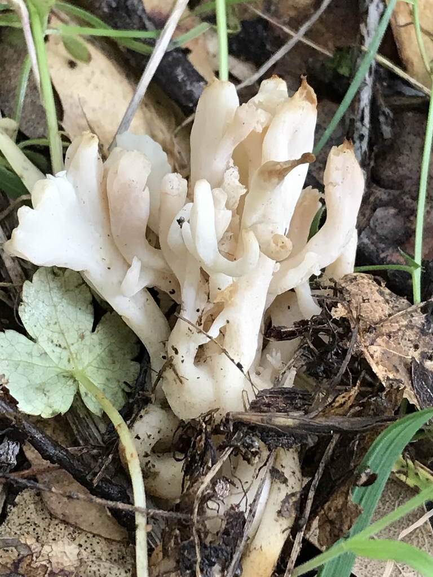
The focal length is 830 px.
estimated depth of the thin green stem located at (47, 90)	12.5 cm
depth to the dry stick located at (217, 344)	12.1 cm
the green grass blade located at (102, 32) camera depth	13.2 cm
